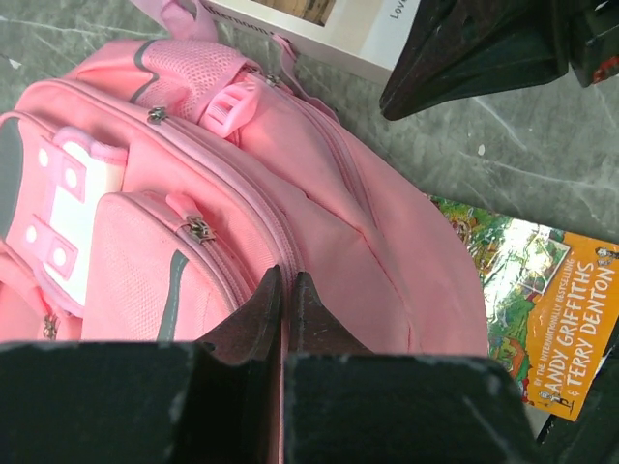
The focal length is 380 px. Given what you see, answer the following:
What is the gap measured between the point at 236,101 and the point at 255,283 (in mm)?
115

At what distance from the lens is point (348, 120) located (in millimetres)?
325

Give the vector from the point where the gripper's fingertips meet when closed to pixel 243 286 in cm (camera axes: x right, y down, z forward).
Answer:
(-2.1, 0.4, 0.6)

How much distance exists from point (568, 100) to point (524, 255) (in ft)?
0.410

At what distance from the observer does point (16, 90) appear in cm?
41.0

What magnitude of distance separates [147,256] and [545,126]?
0.973 ft

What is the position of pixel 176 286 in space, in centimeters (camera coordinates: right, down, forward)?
(-5.5, 2.2, 15.9)

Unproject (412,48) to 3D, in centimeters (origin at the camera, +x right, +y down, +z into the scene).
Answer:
(4.5, -7.9, 16.0)

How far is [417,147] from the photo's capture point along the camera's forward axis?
312 millimetres

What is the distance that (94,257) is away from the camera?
0.180 m

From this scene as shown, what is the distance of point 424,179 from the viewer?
0.311 m

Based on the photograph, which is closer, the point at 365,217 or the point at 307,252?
the point at 307,252

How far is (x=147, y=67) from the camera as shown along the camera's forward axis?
0.235 meters

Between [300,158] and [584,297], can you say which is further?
[584,297]

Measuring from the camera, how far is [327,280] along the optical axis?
160 millimetres

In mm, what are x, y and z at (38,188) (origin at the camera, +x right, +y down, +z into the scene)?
(-161, -27, 224)

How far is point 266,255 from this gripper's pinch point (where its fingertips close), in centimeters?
1.6

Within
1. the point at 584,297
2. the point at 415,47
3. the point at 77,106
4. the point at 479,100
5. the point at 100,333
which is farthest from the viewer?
the point at 479,100

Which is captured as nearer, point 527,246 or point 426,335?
point 426,335

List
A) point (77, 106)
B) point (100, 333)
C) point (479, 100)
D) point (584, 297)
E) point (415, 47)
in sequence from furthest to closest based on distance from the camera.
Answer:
point (479, 100) → point (584, 297) → point (77, 106) → point (100, 333) → point (415, 47)

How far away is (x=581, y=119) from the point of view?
28.2 cm

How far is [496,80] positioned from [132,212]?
176mm

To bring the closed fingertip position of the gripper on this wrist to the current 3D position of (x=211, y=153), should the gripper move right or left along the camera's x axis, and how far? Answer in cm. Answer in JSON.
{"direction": "left", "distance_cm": 4.1}

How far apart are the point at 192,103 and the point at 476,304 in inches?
7.80

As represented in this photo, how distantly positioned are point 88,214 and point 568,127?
335 millimetres

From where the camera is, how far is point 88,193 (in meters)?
0.204

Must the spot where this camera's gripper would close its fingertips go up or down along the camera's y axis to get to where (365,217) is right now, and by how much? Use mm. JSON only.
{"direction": "up", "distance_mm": 26}
